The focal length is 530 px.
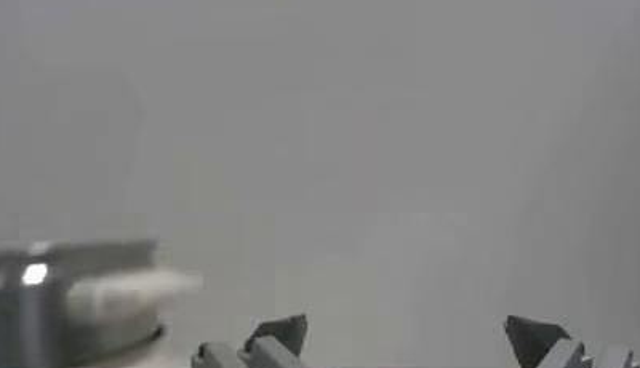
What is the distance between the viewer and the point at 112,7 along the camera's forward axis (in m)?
0.745

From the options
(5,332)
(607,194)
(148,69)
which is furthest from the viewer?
(148,69)

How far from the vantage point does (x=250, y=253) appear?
68.9cm

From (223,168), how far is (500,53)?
0.385 metres

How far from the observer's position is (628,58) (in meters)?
0.619

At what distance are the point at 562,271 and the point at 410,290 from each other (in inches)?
7.54

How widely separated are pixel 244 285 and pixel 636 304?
49.5cm

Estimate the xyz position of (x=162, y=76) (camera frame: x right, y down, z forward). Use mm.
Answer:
(-205, -142, 726)

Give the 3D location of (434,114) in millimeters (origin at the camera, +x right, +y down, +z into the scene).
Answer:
(147, -88, 657)

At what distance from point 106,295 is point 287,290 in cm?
37.2

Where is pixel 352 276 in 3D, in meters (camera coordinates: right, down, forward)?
(0.043, 0.117, 0.664)

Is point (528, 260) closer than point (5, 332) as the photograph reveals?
No

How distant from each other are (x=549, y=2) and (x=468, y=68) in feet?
0.435

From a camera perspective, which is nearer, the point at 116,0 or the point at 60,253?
the point at 60,253

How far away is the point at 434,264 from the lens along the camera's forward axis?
2.119 ft

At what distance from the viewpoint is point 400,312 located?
65.0 centimetres

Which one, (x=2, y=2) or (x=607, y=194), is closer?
(x=607, y=194)

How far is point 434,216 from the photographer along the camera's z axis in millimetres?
650

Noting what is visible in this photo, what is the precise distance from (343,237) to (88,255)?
36.9 centimetres

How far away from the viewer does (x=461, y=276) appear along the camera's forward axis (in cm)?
63.9

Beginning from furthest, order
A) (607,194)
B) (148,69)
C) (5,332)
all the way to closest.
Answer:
1. (148,69)
2. (607,194)
3. (5,332)

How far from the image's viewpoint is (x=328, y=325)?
2.185 feet

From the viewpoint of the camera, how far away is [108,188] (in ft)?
2.407
